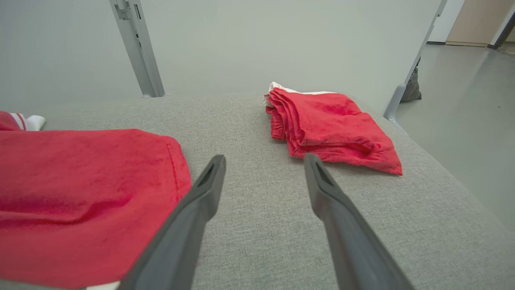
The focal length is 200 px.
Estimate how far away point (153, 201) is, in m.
0.19
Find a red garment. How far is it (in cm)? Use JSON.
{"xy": [322, 125], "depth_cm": 24.7}
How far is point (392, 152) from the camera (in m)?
0.24
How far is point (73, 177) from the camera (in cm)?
18.1
